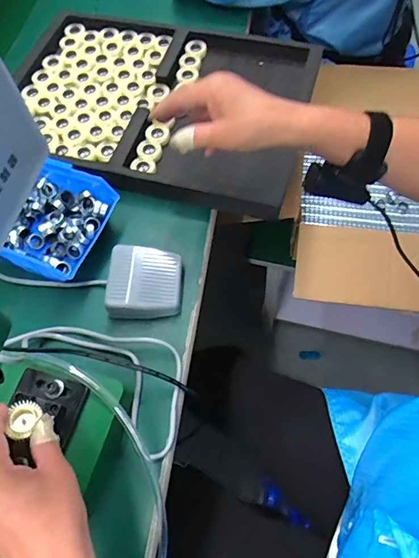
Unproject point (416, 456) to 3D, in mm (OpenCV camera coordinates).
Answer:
(153, 131, 314)

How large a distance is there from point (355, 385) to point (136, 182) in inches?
40.72

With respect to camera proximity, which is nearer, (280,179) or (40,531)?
(40,531)

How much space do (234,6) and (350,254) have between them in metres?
0.458

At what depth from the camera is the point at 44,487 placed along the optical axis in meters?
0.300

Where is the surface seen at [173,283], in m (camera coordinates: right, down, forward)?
(-0.041, 0.005, 0.477)

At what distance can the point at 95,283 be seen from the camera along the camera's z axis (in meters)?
0.495

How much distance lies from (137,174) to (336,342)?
0.936 m

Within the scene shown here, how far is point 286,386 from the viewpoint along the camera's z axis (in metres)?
0.665

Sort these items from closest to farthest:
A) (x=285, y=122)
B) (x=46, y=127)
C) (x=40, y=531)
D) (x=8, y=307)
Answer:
(x=40, y=531)
(x=285, y=122)
(x=8, y=307)
(x=46, y=127)

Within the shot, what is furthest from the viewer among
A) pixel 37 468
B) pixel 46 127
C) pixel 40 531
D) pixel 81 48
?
pixel 81 48

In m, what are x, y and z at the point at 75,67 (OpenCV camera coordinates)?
(-0.207, -0.327, 0.656)

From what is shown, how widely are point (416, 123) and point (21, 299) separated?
0.471 meters

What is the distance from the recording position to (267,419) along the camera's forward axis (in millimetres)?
634

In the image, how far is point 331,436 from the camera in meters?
0.580

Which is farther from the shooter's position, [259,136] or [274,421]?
[274,421]

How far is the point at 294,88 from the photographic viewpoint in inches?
25.89

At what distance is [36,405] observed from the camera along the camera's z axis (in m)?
0.373

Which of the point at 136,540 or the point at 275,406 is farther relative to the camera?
the point at 275,406

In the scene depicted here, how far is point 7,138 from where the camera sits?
0.208 metres

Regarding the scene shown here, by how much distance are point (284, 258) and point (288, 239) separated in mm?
43

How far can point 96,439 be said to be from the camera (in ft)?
1.288

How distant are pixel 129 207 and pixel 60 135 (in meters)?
0.157
